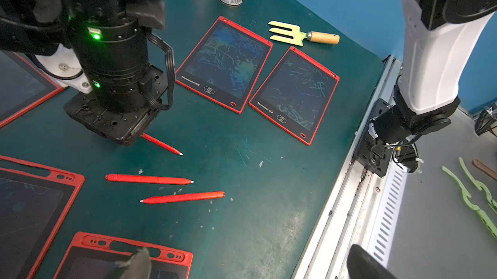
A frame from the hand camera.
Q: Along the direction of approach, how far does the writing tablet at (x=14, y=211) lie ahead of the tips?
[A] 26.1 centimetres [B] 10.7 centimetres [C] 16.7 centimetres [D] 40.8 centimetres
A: B
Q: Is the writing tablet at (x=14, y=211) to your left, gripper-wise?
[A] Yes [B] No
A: A
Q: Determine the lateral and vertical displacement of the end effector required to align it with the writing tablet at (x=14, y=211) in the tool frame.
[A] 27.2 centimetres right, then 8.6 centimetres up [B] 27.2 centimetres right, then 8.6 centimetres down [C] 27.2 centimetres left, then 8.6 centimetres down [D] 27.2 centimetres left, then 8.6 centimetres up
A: C
